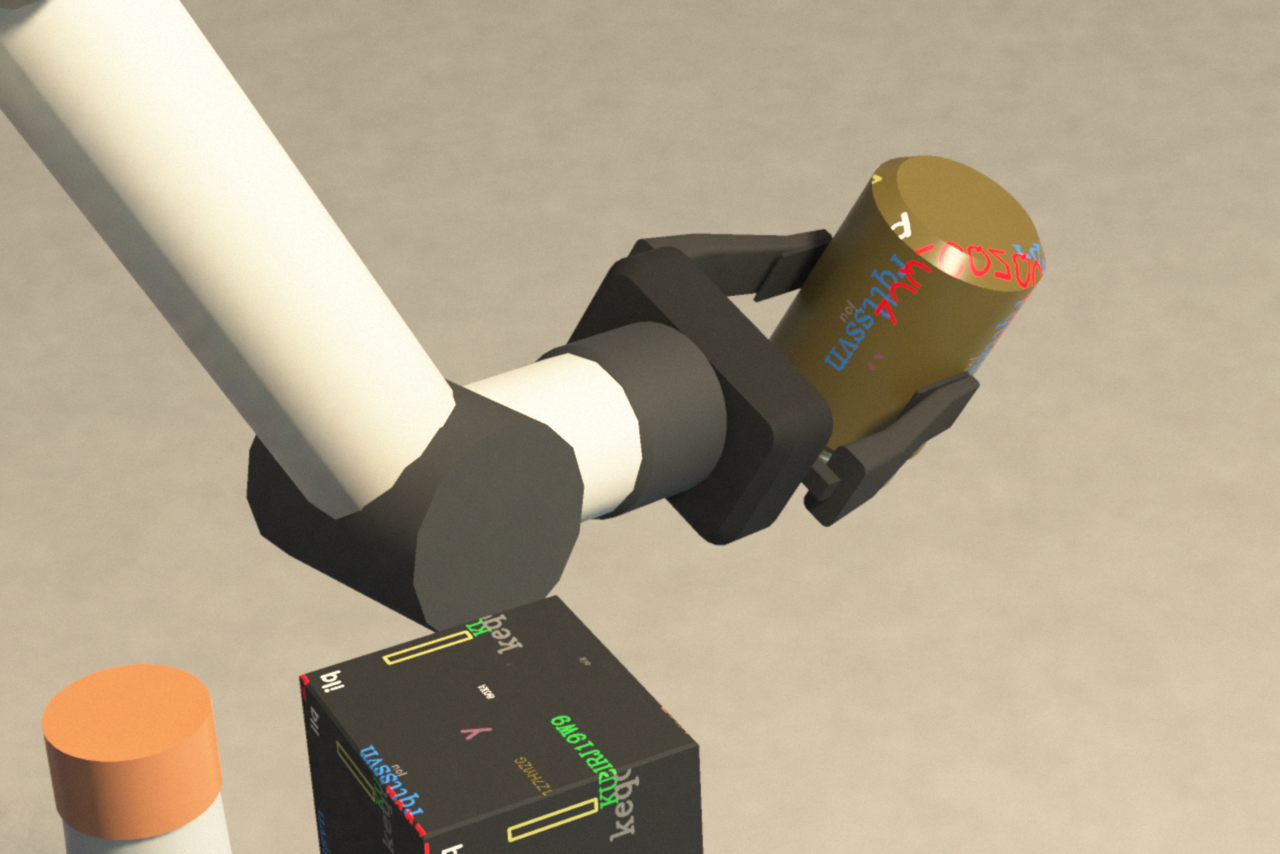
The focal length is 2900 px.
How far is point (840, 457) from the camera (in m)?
0.904
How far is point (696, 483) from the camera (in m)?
0.891
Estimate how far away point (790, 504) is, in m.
2.342
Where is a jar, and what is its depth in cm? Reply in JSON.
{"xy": [909, 291], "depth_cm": 94.3}
